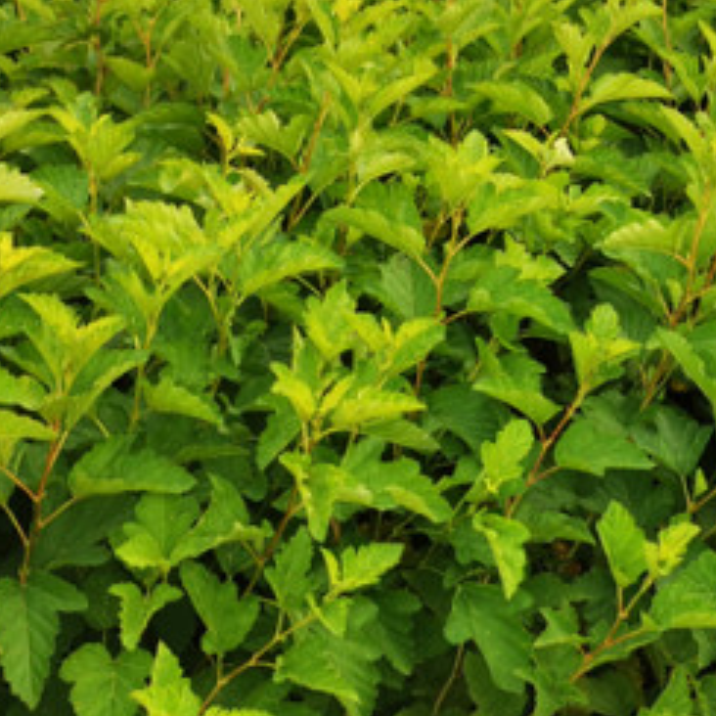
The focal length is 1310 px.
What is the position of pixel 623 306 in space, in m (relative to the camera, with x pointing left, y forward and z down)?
(-0.42, 2.07, -0.08)

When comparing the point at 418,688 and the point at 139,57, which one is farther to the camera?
the point at 139,57

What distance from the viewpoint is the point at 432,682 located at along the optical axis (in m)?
1.89

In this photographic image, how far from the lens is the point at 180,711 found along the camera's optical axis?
1.44 meters

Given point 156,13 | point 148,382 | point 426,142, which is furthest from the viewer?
point 156,13

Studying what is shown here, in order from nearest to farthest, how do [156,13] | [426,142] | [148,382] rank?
[148,382], [426,142], [156,13]

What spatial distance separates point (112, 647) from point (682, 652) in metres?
0.81

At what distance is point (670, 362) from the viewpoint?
2007 millimetres

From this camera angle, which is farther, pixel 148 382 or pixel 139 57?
pixel 139 57

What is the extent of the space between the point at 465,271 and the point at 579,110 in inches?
23.6

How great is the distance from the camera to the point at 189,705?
1.45 meters

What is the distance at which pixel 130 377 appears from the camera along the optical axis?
1805 mm

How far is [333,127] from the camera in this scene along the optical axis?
7.28ft

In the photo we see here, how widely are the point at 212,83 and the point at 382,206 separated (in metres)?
0.62

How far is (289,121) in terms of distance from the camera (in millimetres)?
2216

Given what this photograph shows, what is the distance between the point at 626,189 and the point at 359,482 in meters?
0.92

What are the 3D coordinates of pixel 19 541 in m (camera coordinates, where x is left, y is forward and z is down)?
(0.45, 1.76, 0.24)

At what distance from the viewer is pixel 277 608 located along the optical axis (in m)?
1.66

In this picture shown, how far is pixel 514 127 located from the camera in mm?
2488

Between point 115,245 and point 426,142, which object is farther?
point 426,142

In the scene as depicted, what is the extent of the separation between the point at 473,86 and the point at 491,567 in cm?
98

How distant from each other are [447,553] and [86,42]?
4.55ft

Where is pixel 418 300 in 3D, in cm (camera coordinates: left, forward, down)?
(-9, 187, -8)
